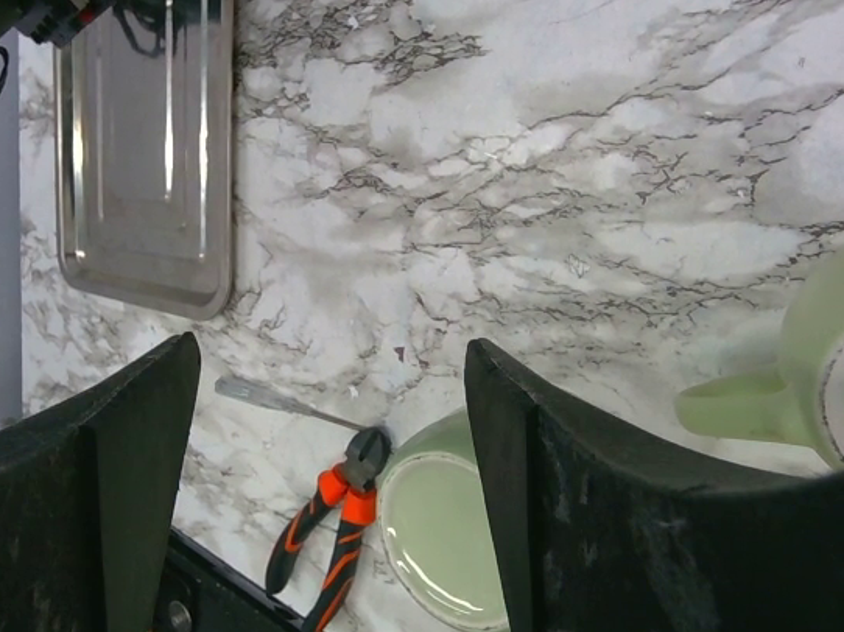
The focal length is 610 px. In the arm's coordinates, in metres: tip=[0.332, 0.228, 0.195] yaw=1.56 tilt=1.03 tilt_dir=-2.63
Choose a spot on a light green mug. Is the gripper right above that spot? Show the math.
Light green mug: pixel (791, 400)
Spot straight below the gripper: (586, 300)
Gap right in the image ≈ 0.086 m
Gap up in the image ≈ -0.018 m
Image right, in the arm's axes = (cos(yaw), sin(yaw)) = (cos(1.56), sin(1.56)) = (0.011, 1.000)
Image up, in the arm's axes = (-sin(yaw), cos(yaw)) = (-1.000, 0.011)
Move = gap right · image right + gap up · image up = 0.086 · (0.011, 1.000) + (-0.018) · (-1.000, 0.011) = (0.019, 0.086) m
Goal = tip + move = (0.332, 0.228) + (0.019, 0.086) = (0.351, 0.314) m
Distance to move = √(0.019² + 0.086²) = 0.088 m
Lined up (within 0.02 m)? 0.088 ≥ 0.02, so no
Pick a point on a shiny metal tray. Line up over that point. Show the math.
Shiny metal tray: pixel (145, 84)
Spot straight below the gripper: (586, 300)
Gap right in the image ≈ -0.350 m
Gap up in the image ≈ 0.166 m
Image right, in the arm's axes = (cos(yaw), sin(yaw)) = (cos(1.56), sin(1.56)) = (0.011, 1.000)
Image up, in the arm's axes = (-sin(yaw), cos(yaw)) = (-1.000, 0.011)
Move = gap right · image right + gap up · image up = -0.350 · (0.011, 1.000) + 0.166 · (-1.000, 0.011) = (-0.170, -0.348) m
Goal = tip + move = (0.332, 0.228) + (-0.170, -0.348) = (0.162, -0.120) m
Distance to move = √((-0.170)² + (-0.348)²) = 0.387 m
Lined up to begin with (within 0.02 m)? 0.387 ≥ 0.02, so no
